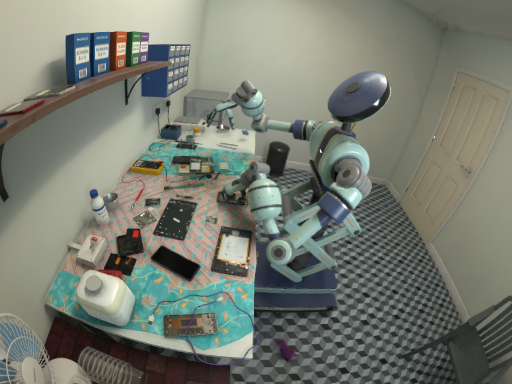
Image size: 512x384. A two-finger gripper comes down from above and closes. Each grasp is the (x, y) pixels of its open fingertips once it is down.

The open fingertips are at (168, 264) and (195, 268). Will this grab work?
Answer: No

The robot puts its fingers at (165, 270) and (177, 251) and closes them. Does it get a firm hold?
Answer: Yes

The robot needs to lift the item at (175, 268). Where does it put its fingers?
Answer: [[167, 272], [182, 253]]

